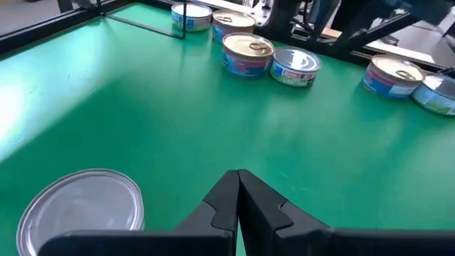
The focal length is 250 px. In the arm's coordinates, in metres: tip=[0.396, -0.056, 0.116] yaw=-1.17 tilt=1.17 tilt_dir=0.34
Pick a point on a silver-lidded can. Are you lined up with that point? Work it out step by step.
Silver-lidded can: pixel (80, 213)
Spot straight below the gripper: below the picture
Gap right in the picture ≈ -0.102 m
Gap up in the picture ≈ 0.028 m
Picture right, in the arm's axes = (cos(yaw), sin(yaw)) = (cos(-1.17), sin(-1.17)) = (0.390, -0.921)
Picture up, in the arm's axes = (-sin(yaw), cos(yaw)) = (0.921, 0.390)
Move = gap right × picture right + gap up × picture up = -0.102 × (0.390, -0.921) + 0.028 × (0.921, 0.390) = (-0.014, 0.105) m
Target = tip + move = (0.396, -0.056) + (-0.014, 0.105) = (0.382, 0.049) m
Distance to move = √((-0.014)² + 0.105²) = 0.106 m
Lined up (within 0.02 m)? 0.106 ≥ 0.02, so no
